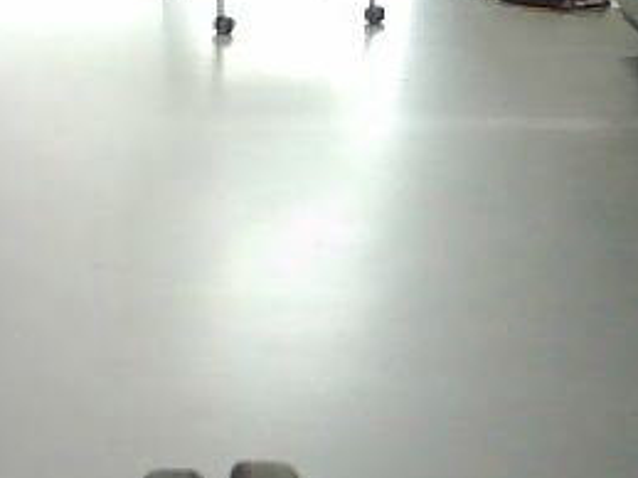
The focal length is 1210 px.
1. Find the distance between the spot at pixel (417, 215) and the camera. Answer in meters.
Close to 2.35 m.
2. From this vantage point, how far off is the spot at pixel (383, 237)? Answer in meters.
I'd say 2.26 m.
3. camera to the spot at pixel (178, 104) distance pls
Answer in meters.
About 2.82 m from the camera.
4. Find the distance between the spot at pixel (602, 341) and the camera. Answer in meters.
Depth: 1.96 m.
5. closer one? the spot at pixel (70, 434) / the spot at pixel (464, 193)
Should be the spot at pixel (70, 434).
